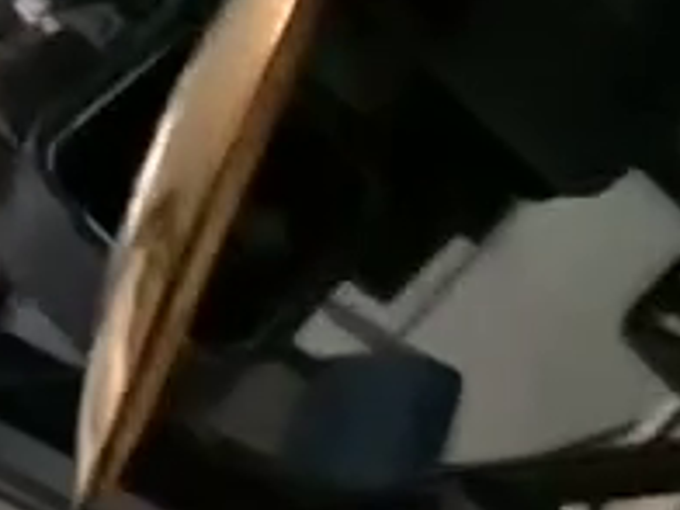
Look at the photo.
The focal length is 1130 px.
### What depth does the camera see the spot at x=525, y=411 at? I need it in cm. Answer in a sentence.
From the lens, the spot at x=525, y=411 is about 255.0cm away.

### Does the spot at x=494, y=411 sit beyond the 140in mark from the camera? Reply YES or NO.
NO

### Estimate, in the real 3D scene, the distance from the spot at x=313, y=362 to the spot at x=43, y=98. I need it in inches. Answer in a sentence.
The distance of the spot at x=313, y=362 from the spot at x=43, y=98 is about 79.3in.

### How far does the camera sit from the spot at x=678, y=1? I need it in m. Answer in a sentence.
The estimated depth of the spot at x=678, y=1 from the camera is 0.159m.

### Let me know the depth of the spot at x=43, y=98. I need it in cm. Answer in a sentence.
The spot at x=43, y=98 has a depth from the camera of 17.5cm.

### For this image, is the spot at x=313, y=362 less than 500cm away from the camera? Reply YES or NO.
YES

